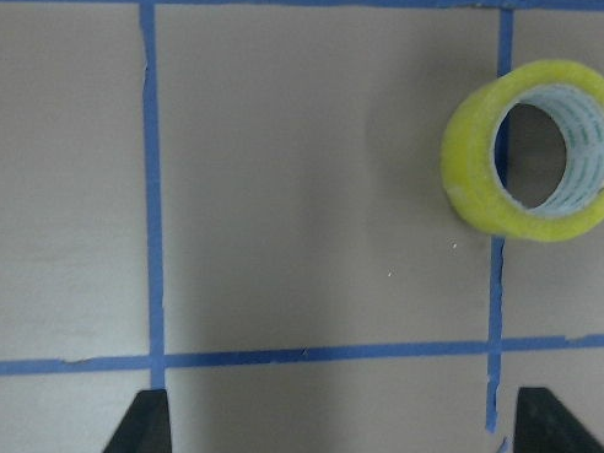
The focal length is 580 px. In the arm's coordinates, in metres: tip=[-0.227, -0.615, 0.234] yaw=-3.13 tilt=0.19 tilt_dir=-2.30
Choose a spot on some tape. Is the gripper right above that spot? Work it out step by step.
Tape: pixel (464, 182)
Where the gripper would land: (280, 297)
Offset right in the image ~ 0.113 m
Offset up in the image ~ 0.075 m
Image right, in the arm's axes = (cos(yaw), sin(yaw)) = (cos(-3.13), sin(-3.13)) = (-1.000, -0.012)
Image up, in the arm's axes = (-sin(yaw), cos(yaw)) = (0.012, -1.000)
Move = offset right * image right + offset up * image up = 0.113 * (-1.000, -0.012) + 0.075 * (0.012, -1.000) = (-0.112, -0.076) m
Goal = tip + move = (-0.227, -0.615) + (-0.112, -0.076) = (-0.339, -0.691) m
Length of the move = sqrt((-0.112)**2 + (-0.076)**2) = 0.135 m
Lined up (within 0.02 m)? 0.135 >= 0.02, so no
